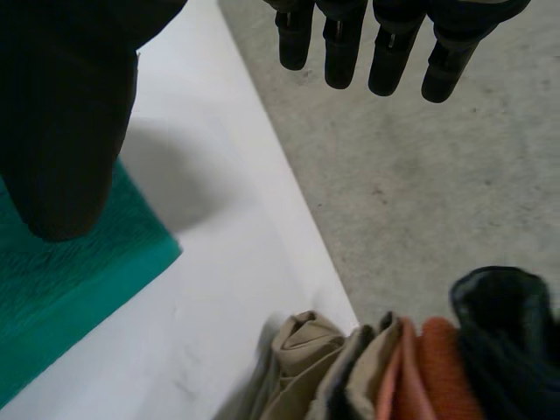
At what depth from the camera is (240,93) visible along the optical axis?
0.45 metres

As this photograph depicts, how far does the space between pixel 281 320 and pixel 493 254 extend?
35.5cm

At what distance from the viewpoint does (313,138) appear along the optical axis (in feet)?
1.71

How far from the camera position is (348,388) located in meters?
0.17

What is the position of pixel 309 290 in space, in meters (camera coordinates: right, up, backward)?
(0.038, -0.096, -0.400)

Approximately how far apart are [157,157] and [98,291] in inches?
4.32

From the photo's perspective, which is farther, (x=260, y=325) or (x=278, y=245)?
(x=278, y=245)

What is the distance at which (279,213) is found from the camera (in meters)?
0.41

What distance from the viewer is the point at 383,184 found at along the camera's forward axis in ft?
1.66

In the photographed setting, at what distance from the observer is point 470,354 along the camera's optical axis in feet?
0.64

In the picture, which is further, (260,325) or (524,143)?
(524,143)

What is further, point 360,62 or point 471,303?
point 360,62

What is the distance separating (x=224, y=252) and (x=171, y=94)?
0.441 ft

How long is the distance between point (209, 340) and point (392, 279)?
1.294 feet

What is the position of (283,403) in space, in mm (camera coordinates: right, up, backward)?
(4, -99, -172)

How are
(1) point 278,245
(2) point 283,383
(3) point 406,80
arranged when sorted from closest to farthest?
(2) point 283,383 < (1) point 278,245 < (3) point 406,80

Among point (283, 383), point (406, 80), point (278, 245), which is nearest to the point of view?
point (283, 383)

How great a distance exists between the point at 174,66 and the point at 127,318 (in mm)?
226

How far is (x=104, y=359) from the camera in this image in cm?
14.6

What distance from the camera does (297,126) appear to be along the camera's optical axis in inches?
20.61

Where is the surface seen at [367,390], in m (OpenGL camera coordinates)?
(0.046, -0.093, -0.173)

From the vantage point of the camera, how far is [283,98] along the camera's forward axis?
1.708 ft

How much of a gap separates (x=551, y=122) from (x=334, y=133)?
0.898 feet
